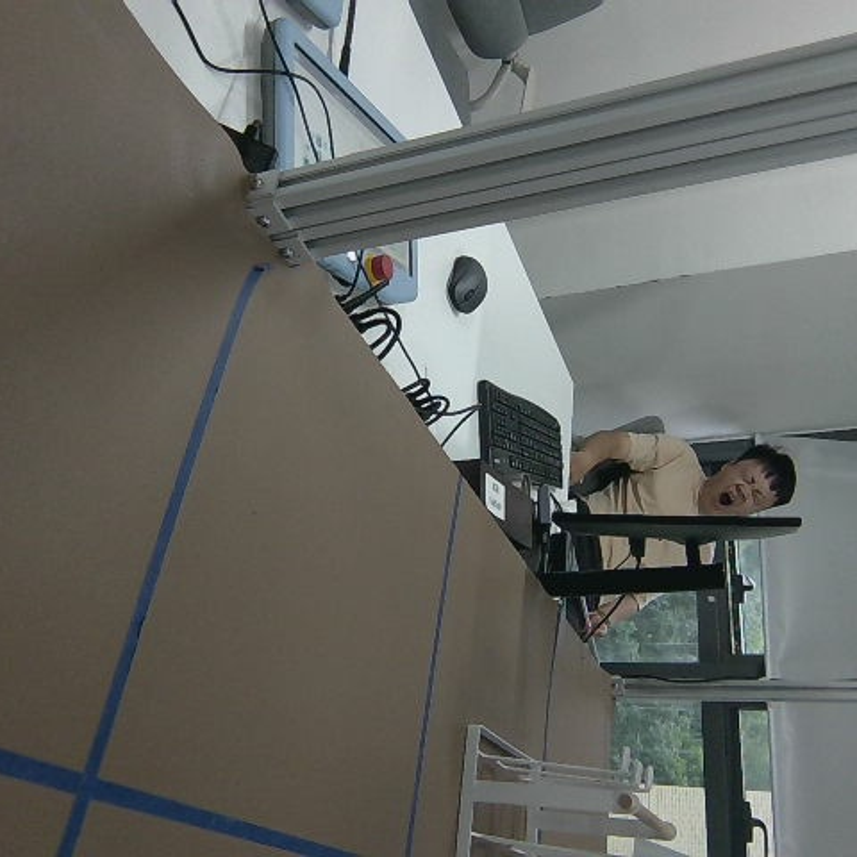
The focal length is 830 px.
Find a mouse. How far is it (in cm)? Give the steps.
Pixel: (468, 277)
Edges: (467, 257), (467, 313)
Size in pixels = 313 − 257 = 56 px
Real size ≈ 8.5 cm
Depth = focal length × real size ÷ size in pixels = 830 × 8.5 ÷ 56 = 126.0 cm
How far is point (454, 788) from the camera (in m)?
0.826
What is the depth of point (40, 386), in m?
0.405
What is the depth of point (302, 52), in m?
0.827
